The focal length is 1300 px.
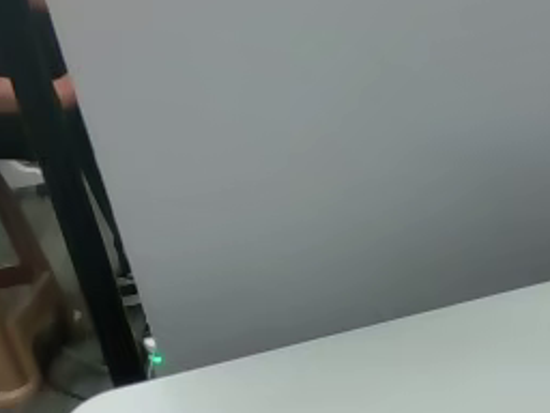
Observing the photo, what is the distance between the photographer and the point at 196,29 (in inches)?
32.07

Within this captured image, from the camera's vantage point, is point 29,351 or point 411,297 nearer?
point 411,297

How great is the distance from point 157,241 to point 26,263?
1898 millimetres

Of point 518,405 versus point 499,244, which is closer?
point 518,405

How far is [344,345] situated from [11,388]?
179.5 cm

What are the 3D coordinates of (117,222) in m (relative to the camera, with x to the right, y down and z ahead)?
(-0.104, 0.011, 0.857)

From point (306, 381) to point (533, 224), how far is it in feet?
0.766

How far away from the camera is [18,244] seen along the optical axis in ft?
8.859

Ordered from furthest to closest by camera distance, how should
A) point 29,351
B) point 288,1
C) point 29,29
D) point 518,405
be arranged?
point 29,351 > point 29,29 > point 288,1 > point 518,405

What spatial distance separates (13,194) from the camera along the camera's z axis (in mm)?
2717

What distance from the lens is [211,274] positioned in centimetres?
87.4

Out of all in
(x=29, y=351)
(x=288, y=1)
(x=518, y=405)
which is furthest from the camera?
(x=29, y=351)

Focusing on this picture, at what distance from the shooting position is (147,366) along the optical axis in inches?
54.51

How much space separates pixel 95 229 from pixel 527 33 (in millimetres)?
542

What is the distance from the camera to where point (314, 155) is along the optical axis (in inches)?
33.44

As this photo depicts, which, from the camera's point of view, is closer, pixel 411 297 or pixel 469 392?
pixel 469 392

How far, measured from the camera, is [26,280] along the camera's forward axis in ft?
8.910

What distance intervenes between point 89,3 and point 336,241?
222mm

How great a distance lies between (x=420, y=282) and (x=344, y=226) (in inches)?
2.66

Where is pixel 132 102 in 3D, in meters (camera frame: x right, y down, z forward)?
(-0.090, -0.066, 0.831)

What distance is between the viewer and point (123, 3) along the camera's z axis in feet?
2.648

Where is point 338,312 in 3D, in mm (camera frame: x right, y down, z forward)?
(43, 73, 888)

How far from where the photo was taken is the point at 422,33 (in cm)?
83.0
